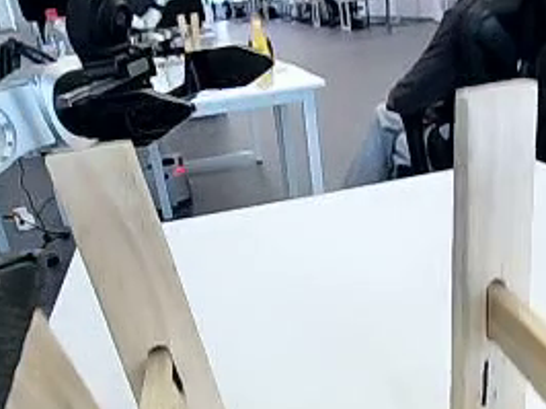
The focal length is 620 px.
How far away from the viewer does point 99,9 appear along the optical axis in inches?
17.41

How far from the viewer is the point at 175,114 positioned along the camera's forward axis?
1.437 ft

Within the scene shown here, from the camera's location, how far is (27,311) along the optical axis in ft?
0.31

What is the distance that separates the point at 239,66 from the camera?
0.45m

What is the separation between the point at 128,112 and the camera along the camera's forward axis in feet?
1.42

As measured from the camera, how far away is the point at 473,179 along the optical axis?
239 millimetres
